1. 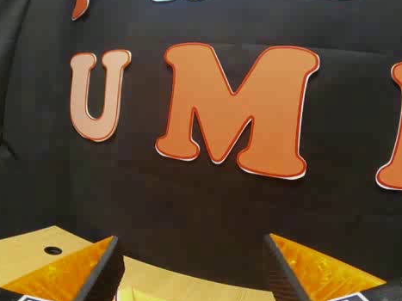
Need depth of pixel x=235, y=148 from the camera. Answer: 59.5 centimeters
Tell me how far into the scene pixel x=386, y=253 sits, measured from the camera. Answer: 49.7 centimeters
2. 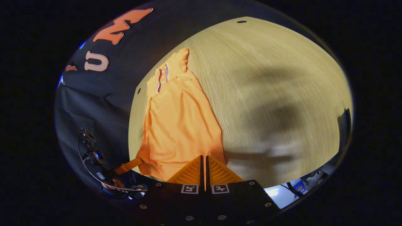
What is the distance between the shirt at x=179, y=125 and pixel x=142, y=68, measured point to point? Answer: 67.3 centimeters
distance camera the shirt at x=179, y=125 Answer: 22.6 centimeters
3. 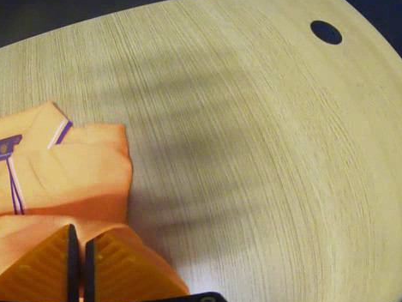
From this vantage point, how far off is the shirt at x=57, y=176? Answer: 22.0 centimeters
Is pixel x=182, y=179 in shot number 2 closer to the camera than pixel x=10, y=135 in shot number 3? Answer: yes
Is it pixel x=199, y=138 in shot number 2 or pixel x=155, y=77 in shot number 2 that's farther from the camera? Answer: pixel x=155, y=77 in shot number 2
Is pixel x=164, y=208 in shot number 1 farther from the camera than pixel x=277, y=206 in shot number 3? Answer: yes
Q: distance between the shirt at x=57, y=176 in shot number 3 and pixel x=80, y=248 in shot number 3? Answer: 13.0 centimeters
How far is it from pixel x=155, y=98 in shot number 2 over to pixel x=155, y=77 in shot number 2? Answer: 15.5 centimeters
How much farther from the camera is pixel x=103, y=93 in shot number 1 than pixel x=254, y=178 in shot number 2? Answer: 61.2 centimeters
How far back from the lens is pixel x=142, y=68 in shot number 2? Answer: 57.6 centimeters
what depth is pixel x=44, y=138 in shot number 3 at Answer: 23.7 centimeters
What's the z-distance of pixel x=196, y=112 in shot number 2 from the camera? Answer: 20.7 centimeters
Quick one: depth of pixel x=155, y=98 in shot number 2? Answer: 34.1 centimeters
